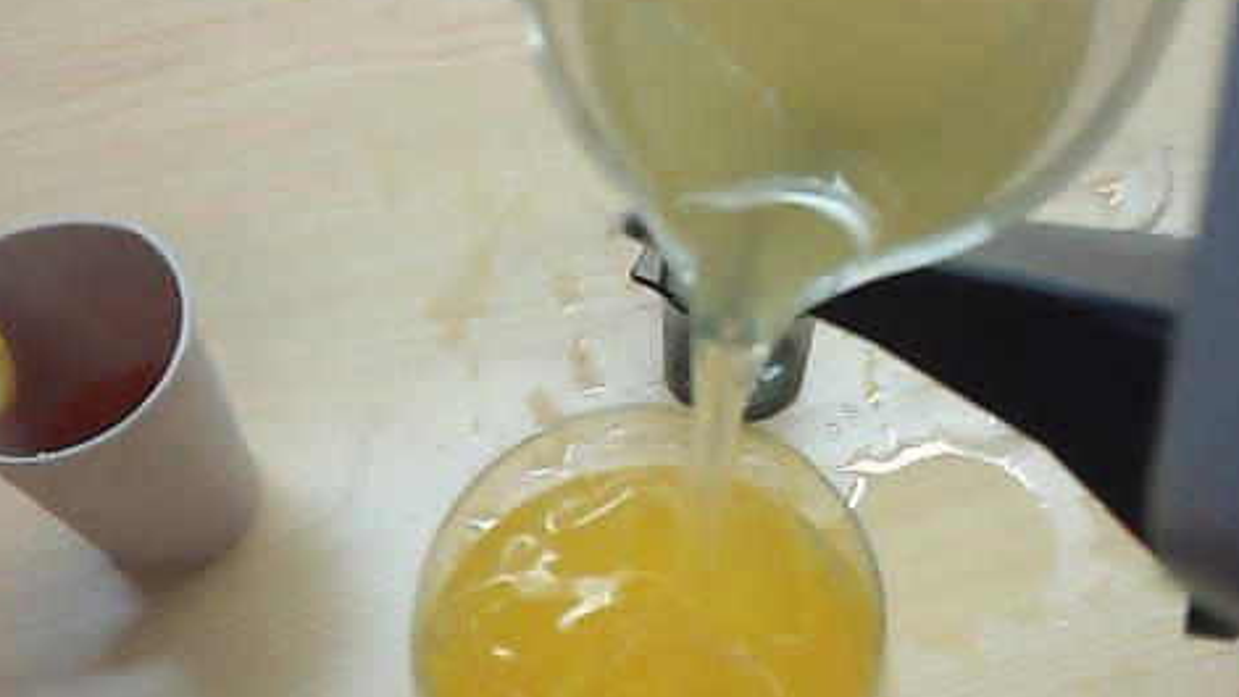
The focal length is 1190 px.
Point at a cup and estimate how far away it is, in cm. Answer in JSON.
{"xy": [117, 435], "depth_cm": 29.5}
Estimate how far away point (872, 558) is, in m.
0.380
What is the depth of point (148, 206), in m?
0.446
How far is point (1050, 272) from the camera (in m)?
0.124
